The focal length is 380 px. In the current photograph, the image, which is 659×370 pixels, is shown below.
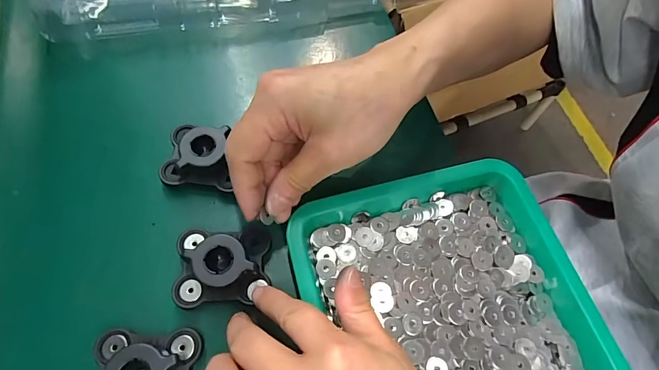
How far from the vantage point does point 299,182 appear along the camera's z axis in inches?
9.01

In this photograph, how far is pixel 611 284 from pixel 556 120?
3.430 ft

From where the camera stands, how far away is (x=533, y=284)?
25.8 centimetres

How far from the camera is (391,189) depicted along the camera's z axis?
0.882ft

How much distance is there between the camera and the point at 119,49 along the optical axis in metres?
0.327

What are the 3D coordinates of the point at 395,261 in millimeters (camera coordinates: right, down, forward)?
(45, 53, 263)

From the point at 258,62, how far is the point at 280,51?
0.022 metres

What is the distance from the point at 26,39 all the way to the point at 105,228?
0.546ft

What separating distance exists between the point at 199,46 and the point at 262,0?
70 millimetres

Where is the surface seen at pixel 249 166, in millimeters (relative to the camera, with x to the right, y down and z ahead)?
(-44, -10, 213)

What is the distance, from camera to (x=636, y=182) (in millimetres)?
253

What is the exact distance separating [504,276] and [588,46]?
18.8 cm

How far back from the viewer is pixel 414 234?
0.271 metres

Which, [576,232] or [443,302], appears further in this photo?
[576,232]

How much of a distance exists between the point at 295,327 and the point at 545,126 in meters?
1.253

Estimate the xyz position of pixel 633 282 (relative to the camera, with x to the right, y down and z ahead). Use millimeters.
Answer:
(246, 79, 309)

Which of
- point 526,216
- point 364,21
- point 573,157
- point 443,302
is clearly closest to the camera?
point 443,302

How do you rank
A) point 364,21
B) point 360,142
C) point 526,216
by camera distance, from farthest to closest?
1. point 364,21
2. point 526,216
3. point 360,142

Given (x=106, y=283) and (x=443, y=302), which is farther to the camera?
(x=106, y=283)

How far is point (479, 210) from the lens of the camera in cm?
27.9

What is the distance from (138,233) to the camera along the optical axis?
31.9 cm

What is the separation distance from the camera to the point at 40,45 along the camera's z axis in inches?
12.12

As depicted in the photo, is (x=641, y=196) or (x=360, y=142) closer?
(x=360, y=142)
